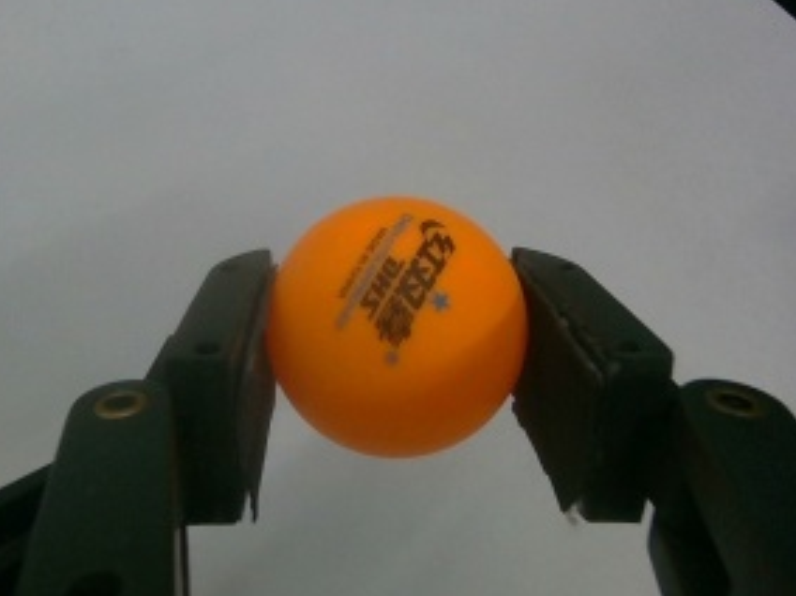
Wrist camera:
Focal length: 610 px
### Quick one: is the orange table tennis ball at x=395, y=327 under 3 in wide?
Yes.

